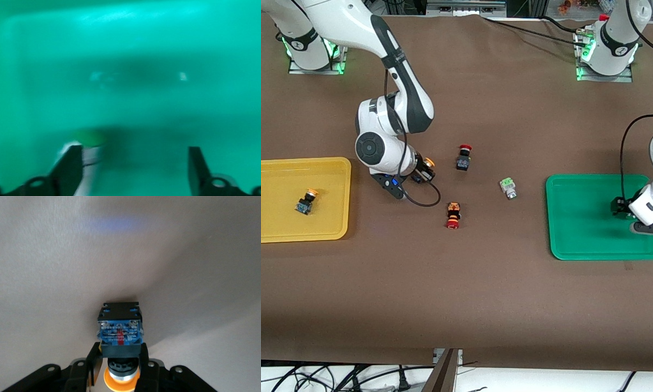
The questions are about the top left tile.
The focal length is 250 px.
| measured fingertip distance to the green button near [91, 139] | 5.6 centimeters |
